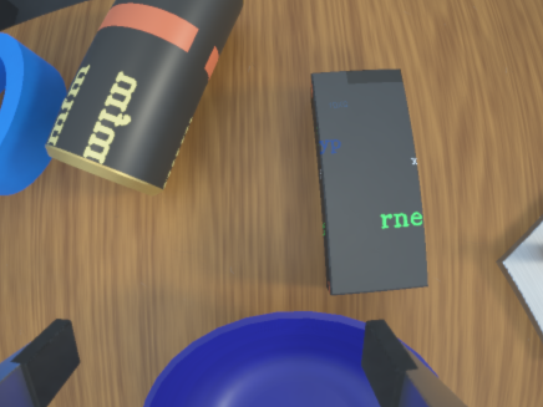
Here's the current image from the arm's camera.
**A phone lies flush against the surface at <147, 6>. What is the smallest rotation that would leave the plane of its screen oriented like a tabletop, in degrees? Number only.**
10

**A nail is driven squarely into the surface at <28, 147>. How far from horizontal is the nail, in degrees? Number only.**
0

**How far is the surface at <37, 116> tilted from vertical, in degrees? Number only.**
0

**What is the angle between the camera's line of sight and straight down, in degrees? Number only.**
9

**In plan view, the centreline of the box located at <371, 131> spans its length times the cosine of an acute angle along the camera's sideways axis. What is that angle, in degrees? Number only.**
86

